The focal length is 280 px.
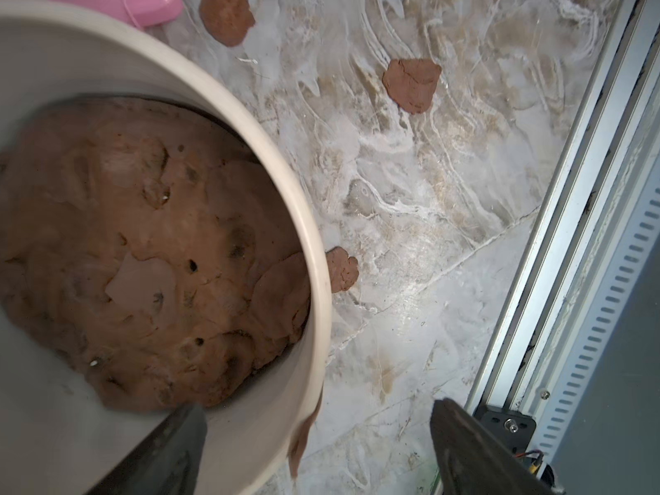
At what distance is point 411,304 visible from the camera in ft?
0.969

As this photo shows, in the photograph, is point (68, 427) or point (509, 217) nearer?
point (68, 427)

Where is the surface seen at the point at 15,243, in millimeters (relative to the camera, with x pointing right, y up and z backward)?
(-172, 2, -144)

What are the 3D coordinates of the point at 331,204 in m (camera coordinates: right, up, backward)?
(0.001, 0.038, -0.270)

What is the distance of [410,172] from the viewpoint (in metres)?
0.272

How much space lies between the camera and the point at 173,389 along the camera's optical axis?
170 mm

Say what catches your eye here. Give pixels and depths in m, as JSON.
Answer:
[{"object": "brown strip", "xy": [300, 441], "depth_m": 0.113}, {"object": "soil", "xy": [121, 257], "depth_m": 0.150}]

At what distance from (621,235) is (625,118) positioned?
108 millimetres

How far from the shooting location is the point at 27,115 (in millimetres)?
133

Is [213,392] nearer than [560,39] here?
Yes

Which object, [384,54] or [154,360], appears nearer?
[154,360]

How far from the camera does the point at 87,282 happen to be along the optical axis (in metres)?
0.151

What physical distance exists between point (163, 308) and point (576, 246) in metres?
0.385

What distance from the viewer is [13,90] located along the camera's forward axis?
119 mm

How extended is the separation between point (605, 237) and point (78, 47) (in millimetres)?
429

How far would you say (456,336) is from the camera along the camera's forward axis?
0.306 metres

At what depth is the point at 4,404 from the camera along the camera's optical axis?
5.30 inches

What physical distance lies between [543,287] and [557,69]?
19.8cm
